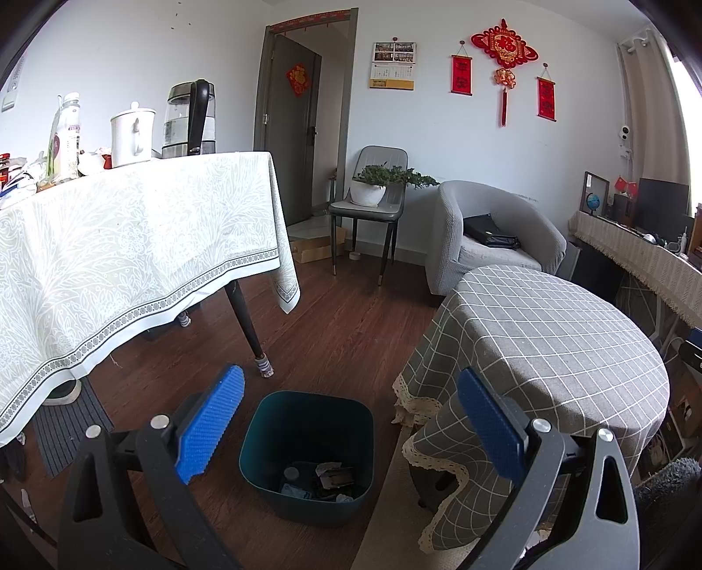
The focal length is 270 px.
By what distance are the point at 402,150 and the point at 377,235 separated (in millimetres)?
663

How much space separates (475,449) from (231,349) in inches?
37.52

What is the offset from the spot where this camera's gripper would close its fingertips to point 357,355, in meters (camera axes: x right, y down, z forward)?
(0.035, 0.219, 0.910)

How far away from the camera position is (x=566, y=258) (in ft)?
4.595

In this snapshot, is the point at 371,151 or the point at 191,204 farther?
the point at 371,151

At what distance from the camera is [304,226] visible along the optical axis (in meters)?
2.780

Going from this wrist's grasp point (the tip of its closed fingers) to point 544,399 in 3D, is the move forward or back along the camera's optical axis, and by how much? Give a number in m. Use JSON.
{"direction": "forward", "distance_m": 0.085}

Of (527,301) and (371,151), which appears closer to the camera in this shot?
(527,301)

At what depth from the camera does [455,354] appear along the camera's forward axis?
1.252ft

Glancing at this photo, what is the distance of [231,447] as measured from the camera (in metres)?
0.622

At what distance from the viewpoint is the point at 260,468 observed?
1.458 ft

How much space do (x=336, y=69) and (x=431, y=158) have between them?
1807 mm

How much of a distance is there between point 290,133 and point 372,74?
113.5 cm

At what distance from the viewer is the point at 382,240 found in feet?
6.532

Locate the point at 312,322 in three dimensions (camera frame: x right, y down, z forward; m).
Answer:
(-0.169, 0.143, 1.226)

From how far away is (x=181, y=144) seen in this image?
1.551 ft

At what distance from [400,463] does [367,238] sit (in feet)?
5.397

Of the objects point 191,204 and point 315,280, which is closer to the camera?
point 191,204

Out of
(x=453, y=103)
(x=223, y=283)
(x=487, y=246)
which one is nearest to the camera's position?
(x=223, y=283)

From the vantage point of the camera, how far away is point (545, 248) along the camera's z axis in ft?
3.695

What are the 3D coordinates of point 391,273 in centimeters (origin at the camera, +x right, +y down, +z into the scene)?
(28.1, -11.7, 178.6)

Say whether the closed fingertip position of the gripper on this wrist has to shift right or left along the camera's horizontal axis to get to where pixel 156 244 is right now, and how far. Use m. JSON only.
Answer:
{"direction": "left", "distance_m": 0.319}

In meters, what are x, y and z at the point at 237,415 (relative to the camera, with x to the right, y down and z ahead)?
(-0.349, 0.388, 0.728)

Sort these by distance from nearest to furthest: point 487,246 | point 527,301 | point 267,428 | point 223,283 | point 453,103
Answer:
1. point 527,301
2. point 267,428
3. point 223,283
4. point 487,246
5. point 453,103

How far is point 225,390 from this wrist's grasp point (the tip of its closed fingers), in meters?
0.061

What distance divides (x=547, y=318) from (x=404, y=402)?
0.962 ft

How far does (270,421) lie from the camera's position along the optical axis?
49.4 centimetres
